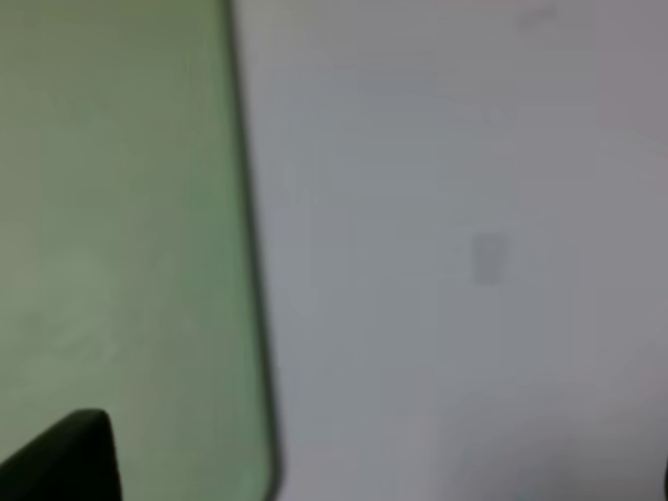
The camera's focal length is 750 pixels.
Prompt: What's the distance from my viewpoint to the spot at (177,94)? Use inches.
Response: Its depth is about 15.9 in.

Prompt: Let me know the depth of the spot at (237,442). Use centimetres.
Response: Maybe 37.2 cm.

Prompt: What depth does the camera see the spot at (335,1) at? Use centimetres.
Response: Roughly 41.6 cm.

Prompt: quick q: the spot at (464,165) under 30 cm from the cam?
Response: No

